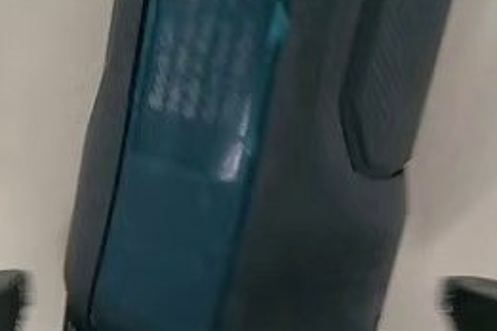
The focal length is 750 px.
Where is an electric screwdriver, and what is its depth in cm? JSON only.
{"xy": [254, 156], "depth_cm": 7.5}
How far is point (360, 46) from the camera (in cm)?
7.3
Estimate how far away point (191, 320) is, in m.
0.08
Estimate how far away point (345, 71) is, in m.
0.07
